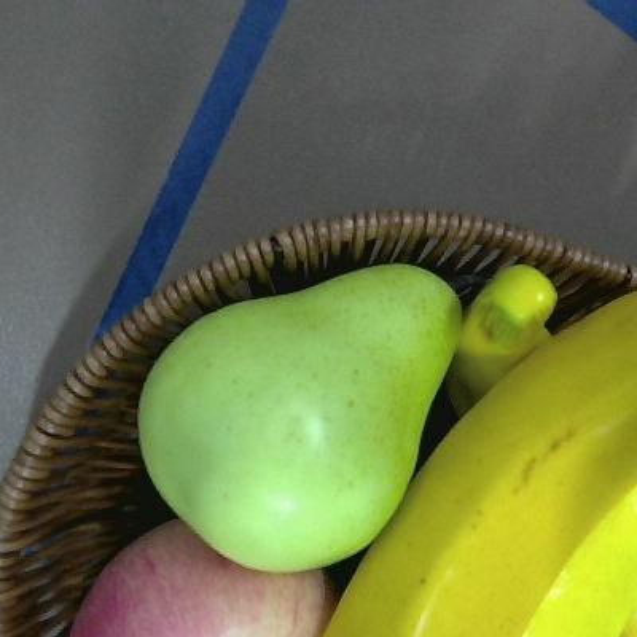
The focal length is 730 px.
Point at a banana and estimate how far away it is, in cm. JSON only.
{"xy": [484, 609], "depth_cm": 17.1}
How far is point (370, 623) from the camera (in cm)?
17.4
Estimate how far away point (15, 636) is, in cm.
20.4
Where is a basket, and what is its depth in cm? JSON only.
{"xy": [78, 497], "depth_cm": 21.0}
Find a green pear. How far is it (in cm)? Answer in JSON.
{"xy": [287, 405], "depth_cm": 16.2}
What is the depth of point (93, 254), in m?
0.211
